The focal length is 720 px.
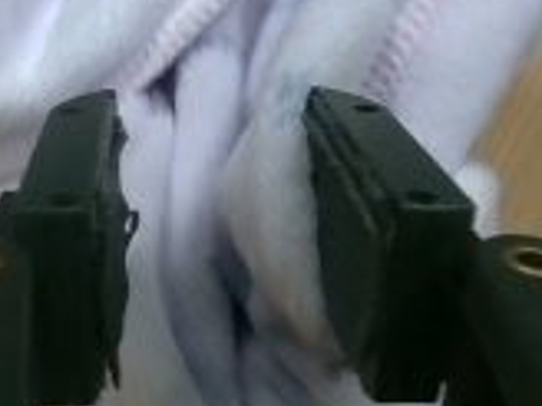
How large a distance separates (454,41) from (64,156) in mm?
76

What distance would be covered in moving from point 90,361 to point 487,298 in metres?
0.043

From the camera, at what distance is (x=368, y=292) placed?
84mm

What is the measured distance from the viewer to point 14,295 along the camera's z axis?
68 mm

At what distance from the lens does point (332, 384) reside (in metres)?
0.108

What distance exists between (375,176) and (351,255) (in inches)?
0.39

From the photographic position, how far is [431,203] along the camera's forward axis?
0.080m

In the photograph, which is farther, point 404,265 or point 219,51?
point 219,51

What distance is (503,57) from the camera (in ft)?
0.443

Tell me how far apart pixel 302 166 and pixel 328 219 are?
1.2cm

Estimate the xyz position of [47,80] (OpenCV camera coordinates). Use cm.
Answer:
(-4.4, -2.4, 13.5)

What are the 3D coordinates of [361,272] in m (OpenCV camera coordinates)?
(0.010, 0.008, 0.086)

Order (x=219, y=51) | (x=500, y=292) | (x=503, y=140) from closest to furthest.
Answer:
(x=500, y=292) < (x=219, y=51) < (x=503, y=140)

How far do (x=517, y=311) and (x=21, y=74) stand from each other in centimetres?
10.5

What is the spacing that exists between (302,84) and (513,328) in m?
0.057

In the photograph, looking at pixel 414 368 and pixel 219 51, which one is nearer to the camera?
pixel 414 368

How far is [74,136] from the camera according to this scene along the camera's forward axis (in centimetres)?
9.4

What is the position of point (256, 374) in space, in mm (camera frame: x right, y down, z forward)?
(-3, 27, 114)

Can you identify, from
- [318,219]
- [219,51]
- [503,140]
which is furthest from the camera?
[503,140]

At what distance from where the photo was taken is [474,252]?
0.265ft

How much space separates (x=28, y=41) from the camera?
0.465ft

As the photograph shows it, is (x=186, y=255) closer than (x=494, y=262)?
No

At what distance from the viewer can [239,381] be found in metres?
0.114
